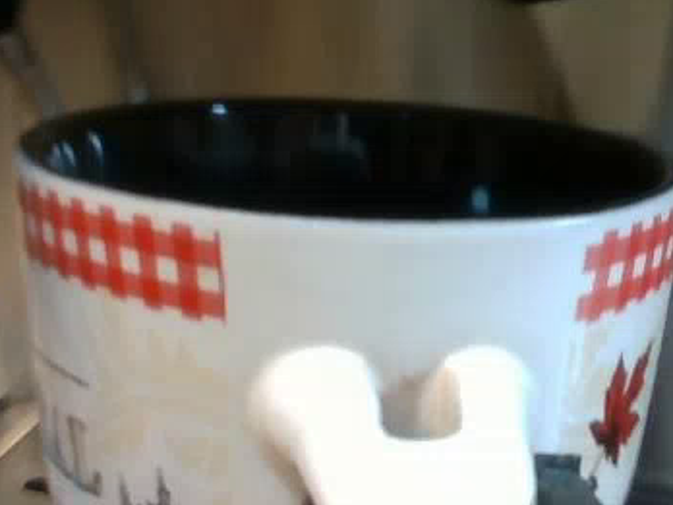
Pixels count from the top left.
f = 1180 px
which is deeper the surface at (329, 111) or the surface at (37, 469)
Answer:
surface at (37, 469)
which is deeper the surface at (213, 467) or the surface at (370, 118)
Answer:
surface at (370, 118)
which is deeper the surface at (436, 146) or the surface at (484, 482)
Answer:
surface at (436, 146)
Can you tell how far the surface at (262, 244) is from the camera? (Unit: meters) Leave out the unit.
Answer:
0.123
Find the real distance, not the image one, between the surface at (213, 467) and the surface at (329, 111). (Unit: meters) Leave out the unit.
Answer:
0.094
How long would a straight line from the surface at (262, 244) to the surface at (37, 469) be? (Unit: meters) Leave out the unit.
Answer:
0.193
